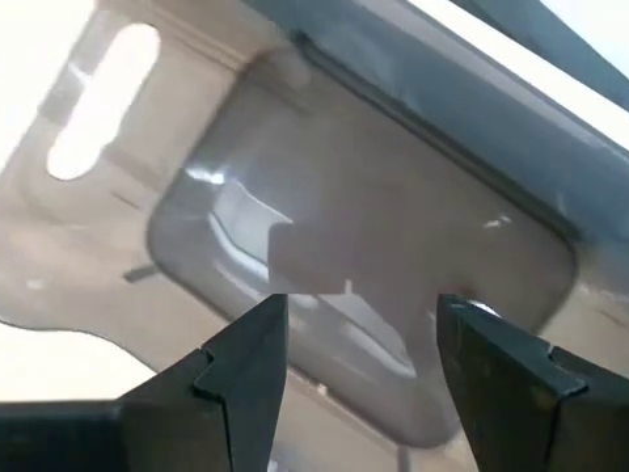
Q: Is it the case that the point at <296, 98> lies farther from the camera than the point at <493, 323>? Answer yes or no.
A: yes
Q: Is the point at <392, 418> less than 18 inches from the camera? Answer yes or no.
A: yes
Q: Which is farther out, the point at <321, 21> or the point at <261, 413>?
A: The point at <321, 21> lies farther out.
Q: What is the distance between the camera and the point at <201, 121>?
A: Approximately 7.7 inches.
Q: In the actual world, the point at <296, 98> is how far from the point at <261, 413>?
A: About 5.7 inches, straight-line.
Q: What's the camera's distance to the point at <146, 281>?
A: About 8.0 inches.
